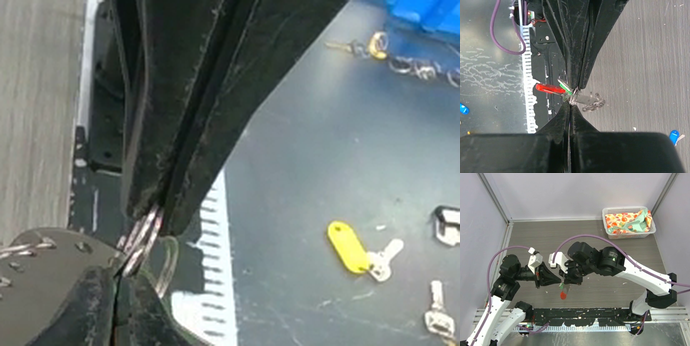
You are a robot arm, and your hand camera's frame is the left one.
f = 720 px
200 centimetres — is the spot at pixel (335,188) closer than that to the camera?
Yes

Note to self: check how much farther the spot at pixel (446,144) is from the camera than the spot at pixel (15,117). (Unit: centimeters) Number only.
19.3

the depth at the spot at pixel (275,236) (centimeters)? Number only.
59.4

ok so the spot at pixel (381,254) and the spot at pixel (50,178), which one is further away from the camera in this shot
spot at pixel (381,254)

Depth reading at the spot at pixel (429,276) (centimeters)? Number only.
63.6

